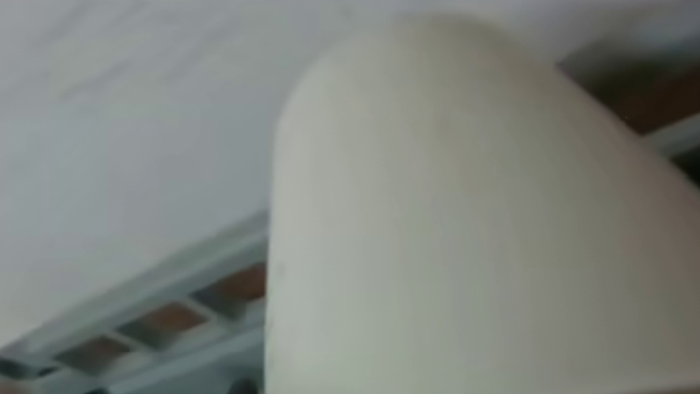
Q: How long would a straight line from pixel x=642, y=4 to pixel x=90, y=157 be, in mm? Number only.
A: 251
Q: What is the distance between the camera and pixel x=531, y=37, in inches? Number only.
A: 10.0
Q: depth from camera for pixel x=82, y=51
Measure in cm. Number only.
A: 23.7
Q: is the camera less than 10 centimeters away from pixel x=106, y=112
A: no
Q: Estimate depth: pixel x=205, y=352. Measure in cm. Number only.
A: 22.0
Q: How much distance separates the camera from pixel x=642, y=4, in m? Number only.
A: 0.249
